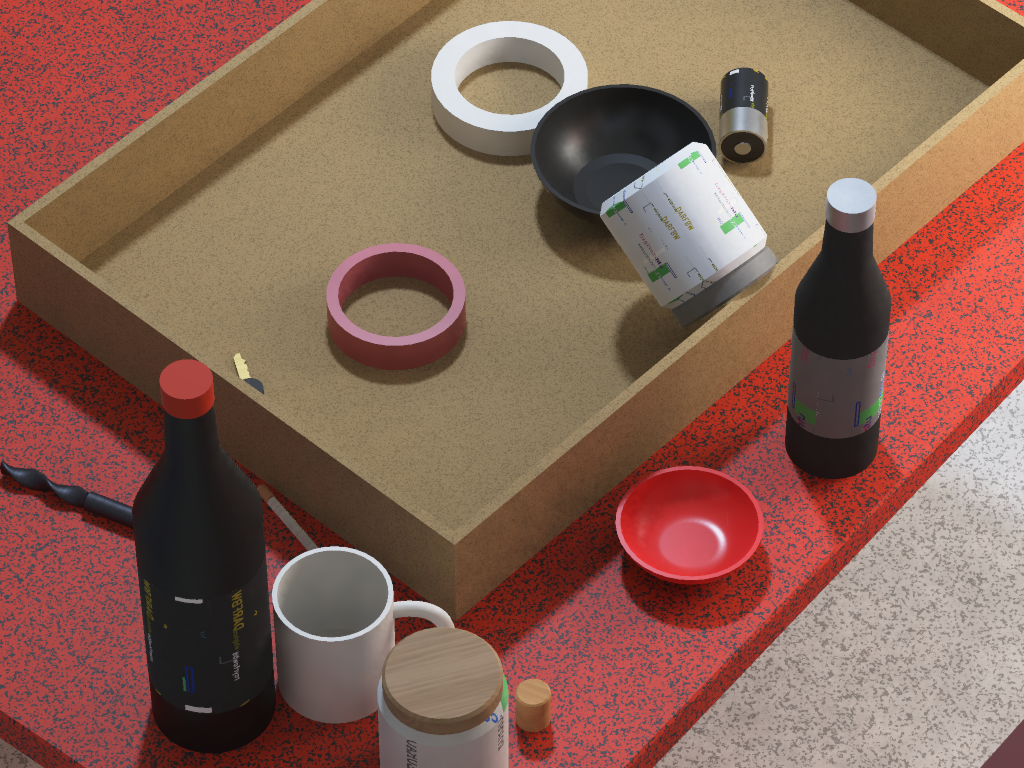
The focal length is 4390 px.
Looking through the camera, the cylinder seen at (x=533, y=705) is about 266 centimeters away.
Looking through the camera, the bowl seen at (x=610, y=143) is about 299 centimeters away.
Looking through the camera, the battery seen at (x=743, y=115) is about 298 centimeters away.
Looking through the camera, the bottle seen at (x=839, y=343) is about 271 centimeters away.
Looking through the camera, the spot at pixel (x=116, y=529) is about 278 centimeters away.
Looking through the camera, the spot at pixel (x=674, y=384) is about 280 centimeters away.
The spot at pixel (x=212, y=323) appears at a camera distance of 290 centimeters.
